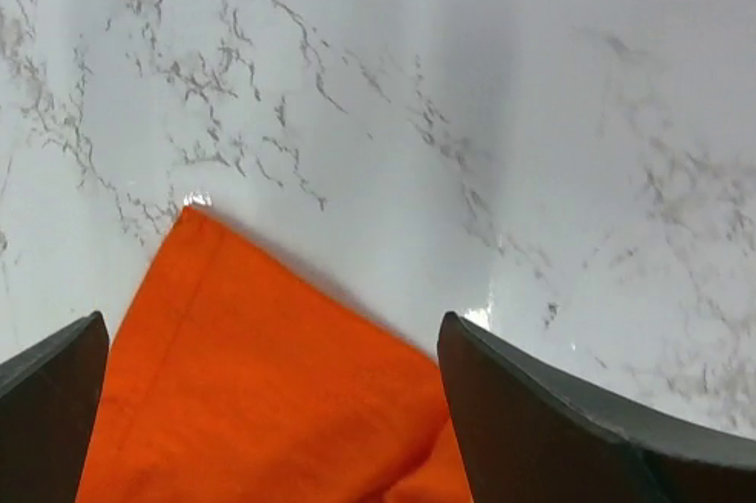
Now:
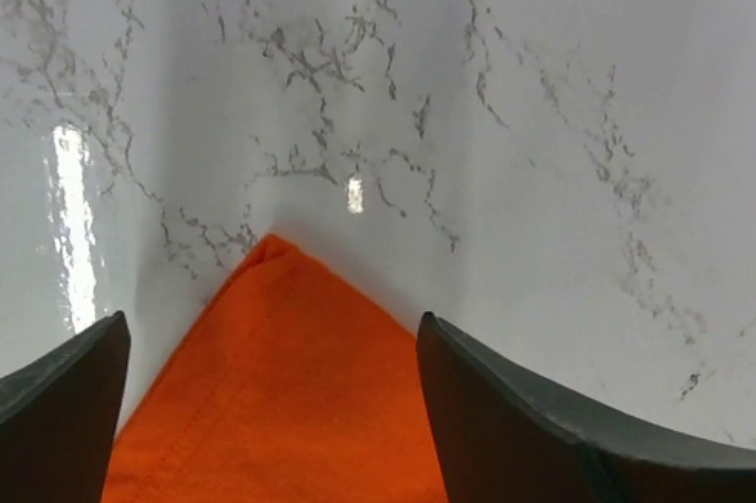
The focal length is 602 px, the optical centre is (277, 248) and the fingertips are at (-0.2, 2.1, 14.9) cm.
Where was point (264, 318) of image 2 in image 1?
[191, 271]
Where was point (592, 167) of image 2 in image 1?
[419, 135]
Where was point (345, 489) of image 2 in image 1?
[272, 412]
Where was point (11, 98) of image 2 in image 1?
[18, 129]
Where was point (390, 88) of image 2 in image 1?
[255, 93]
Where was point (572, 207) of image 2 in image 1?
[409, 167]
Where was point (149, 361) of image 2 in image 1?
[118, 306]
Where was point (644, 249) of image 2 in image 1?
[478, 197]
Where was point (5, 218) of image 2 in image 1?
[21, 209]
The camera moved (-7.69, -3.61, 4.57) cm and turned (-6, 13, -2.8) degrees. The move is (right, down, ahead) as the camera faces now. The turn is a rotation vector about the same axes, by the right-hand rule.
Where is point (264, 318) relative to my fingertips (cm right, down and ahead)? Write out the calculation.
Same point in image 1: (191, 271)
Lens distortion: small
Corrected for the turn = (191, 271) rotated by (6, -13, 2.8) degrees = (44, 199)
Shift in x = 44 - 264 = -220 px
Pixels from centre = 44 - 277 = -233 px
Depth = (focal length * move right - pixels from centre * move ahead) / shift = (602 * (-7.69) - (-233) * 4.57) / (-220) = (-4629.38 - (-1064.81)) / (-220) = -3564.57 / (-220) = 16.2 cm
Right of the camera = (x - centre x) * depth / focal length = (264 - 277) * 16.2 / 602 = -0.3 cm
Down from the camera = (y - centre y) * depth / focal length = (318 - 248) * 16.2 / 602 = 1.9 cm
From the fingertips = (right, down, depth) - fingertips = (-0.3, 1.9, 16.2) - (-0.2, 2.1, 14.9) = (-0.1, -0.2, 1.3) cm
Between the fingers? maybe
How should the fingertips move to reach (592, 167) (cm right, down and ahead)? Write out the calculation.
Same point in image 1: (419, 135)
Lens distortion: small
Corrected for the turn = (419, 135) rotated by (6, -13, 2.8) degrees = (288, 76)
Shift in x = 288 - 592 = -304 px
Pixels from centre = 288 - 277 = 11 px
Depth = (focal length * move right - pixels from centre * move ahead) / shift = (602 * (-7.69) - 11 * 4.57) / (-304) = (-4629.38 - 50.27) / (-304) = -4679.65 / (-304) = 15.4 cm
Right of the camera = (x - centre x) * depth / focal length = (592 - 277) * 15.4 / 602 = 8.1 cm
Down from the camera = (y - centre y) * depth / focal length = (167 - 248) * 15.4 / 602 = -2.1 cm
From the fingertips = (right, down, depth) - fingertips = (8.1, -2.1, 15.4) - (-0.2, 2.1, 14.9) = (8.3, -4.2, 0.5) cm
Between the fingers? no
